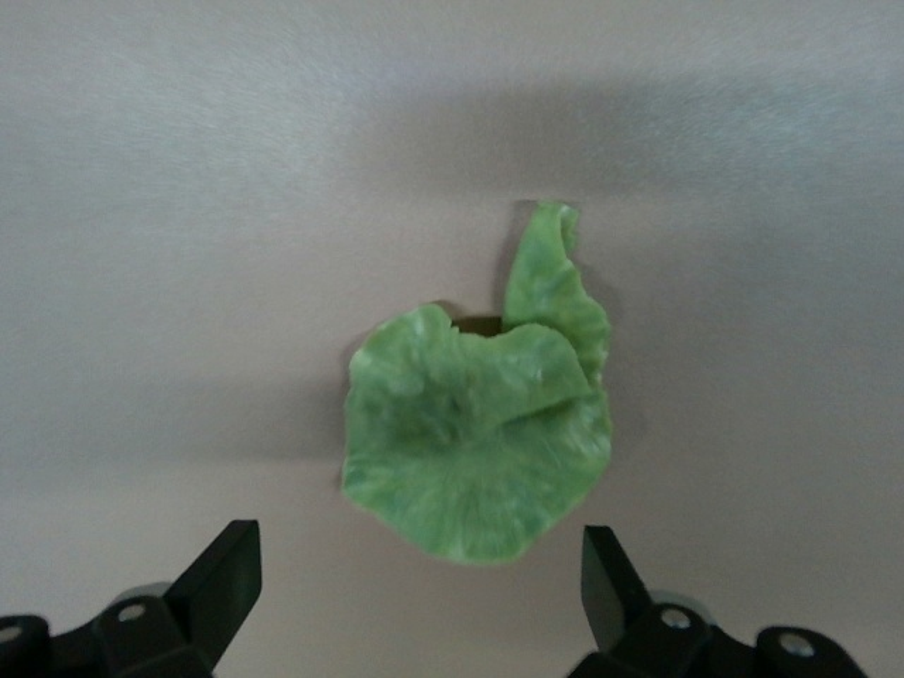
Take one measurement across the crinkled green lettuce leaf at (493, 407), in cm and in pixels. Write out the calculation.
Physical span ~ 12.8 cm
Opposite edges: (363, 506), (607, 321)
Span in the image = sqrt((607 - 363)**2 + (506 - 321)**2) = 306 px
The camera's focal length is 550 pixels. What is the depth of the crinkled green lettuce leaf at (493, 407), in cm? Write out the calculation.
Depth = focal length * physical span / span in the image = 550 * 12.8 / 306 = 23.0 cm
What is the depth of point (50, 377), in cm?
22.4
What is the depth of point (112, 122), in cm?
19.1
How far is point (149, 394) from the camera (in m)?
0.23
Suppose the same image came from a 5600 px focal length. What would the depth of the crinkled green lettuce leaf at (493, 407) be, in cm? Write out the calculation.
Depth = focal length * physical span / span in the image = 5600 * 12.8 / 306 = 234.2 cm
